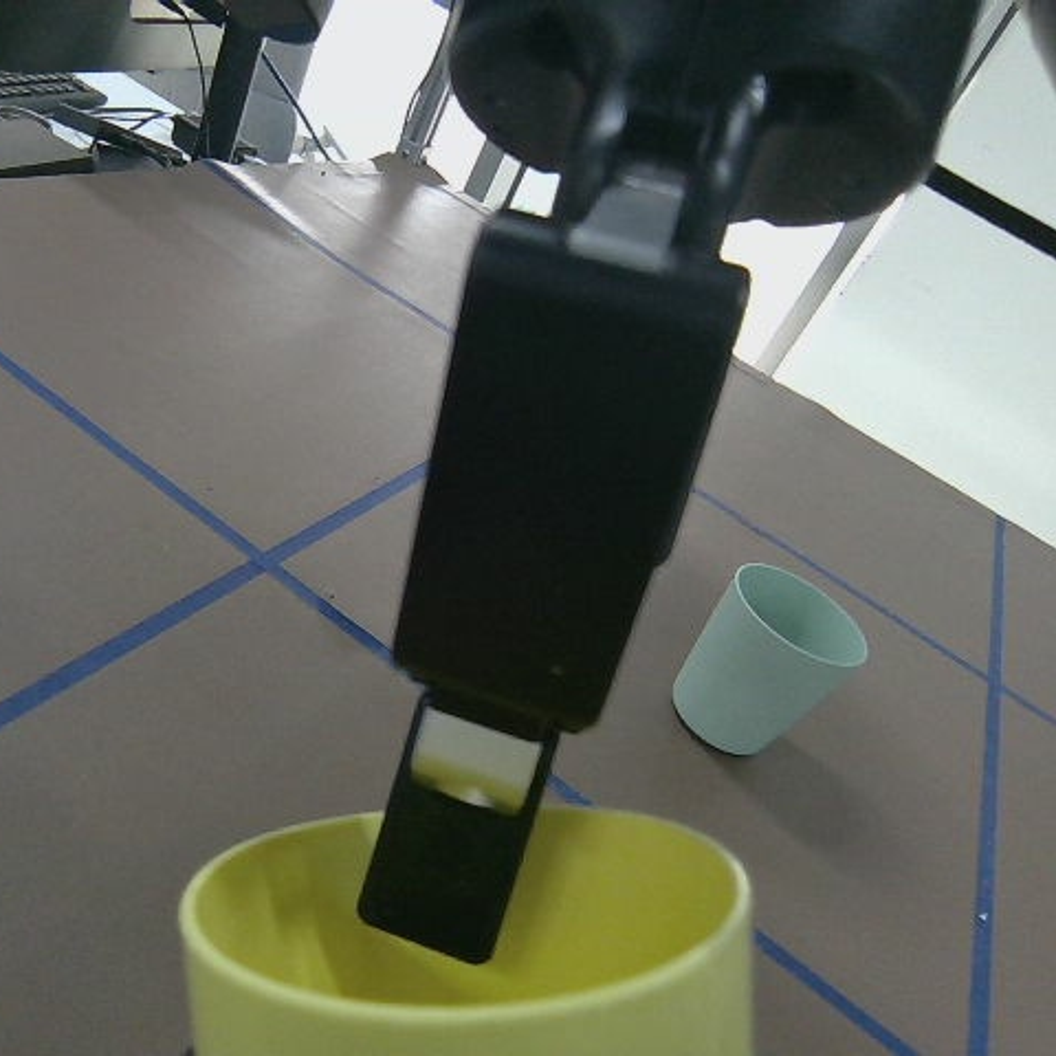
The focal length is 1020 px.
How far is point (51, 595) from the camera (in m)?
0.455
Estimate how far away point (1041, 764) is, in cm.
68.9
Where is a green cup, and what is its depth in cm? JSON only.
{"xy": [777, 647], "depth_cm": 50.6}
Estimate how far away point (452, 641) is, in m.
0.143
